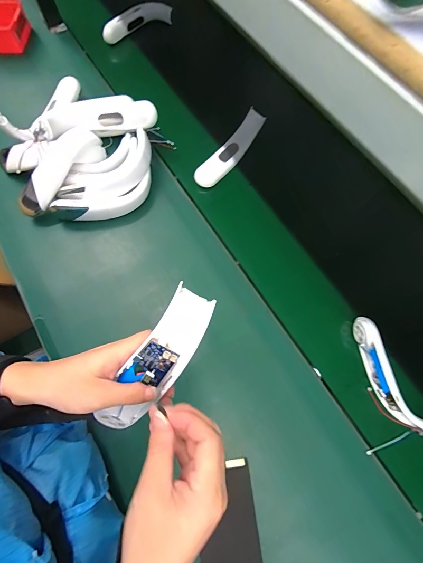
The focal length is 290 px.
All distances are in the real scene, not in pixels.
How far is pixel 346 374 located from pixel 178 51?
1000mm

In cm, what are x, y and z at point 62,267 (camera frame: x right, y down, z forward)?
(-30.9, -3.0, 59.3)

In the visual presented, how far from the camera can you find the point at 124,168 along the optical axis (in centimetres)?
57.0

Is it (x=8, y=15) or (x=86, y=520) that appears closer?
(x=86, y=520)

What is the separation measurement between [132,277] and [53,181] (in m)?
0.256

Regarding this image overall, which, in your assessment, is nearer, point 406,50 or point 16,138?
point 406,50

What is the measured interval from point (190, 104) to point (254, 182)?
597mm

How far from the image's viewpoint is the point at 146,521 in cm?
21.1

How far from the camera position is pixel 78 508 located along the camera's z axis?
345 mm

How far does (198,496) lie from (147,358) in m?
0.118

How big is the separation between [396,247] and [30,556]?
0.657 metres

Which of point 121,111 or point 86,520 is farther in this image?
point 121,111

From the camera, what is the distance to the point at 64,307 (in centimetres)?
56.7

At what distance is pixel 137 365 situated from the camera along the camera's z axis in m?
0.288

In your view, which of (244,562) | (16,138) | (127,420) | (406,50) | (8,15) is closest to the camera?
(406,50)

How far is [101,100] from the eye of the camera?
0.640m

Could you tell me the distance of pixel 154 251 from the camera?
1.919 ft

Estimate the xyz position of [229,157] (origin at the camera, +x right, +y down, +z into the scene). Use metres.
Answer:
(0.040, -0.282, 0.650)

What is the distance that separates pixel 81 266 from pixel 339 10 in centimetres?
55.8

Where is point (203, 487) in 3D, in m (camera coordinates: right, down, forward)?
(-0.006, 0.137, 0.207)

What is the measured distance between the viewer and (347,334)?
60.3 cm

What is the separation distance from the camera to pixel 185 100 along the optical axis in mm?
1025

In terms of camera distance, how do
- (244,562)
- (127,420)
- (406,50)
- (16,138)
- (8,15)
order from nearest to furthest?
1. (406,50)
2. (127,420)
3. (244,562)
4. (16,138)
5. (8,15)
